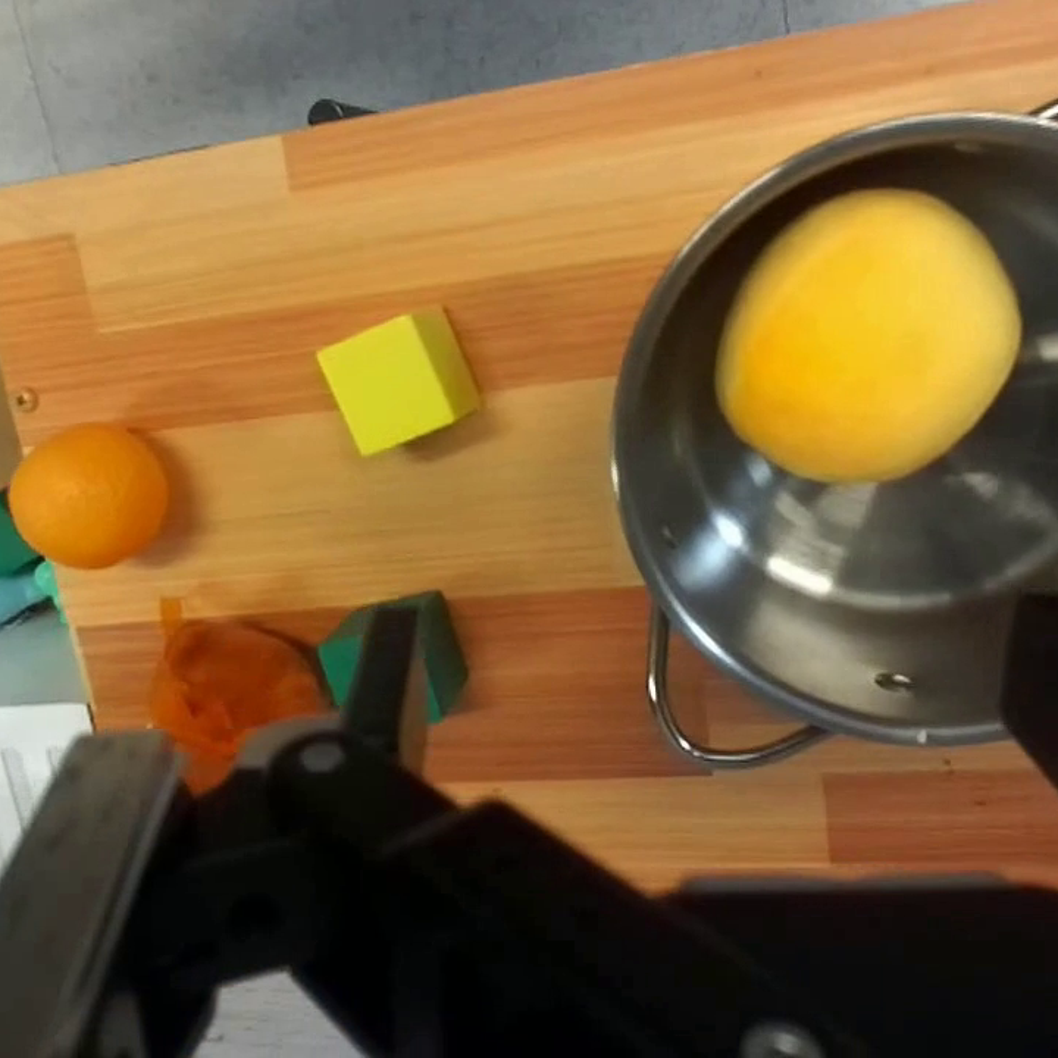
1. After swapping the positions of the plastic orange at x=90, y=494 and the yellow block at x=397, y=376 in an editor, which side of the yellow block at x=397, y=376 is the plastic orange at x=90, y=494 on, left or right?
right
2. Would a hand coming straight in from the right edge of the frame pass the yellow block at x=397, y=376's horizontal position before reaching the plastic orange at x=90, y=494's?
yes
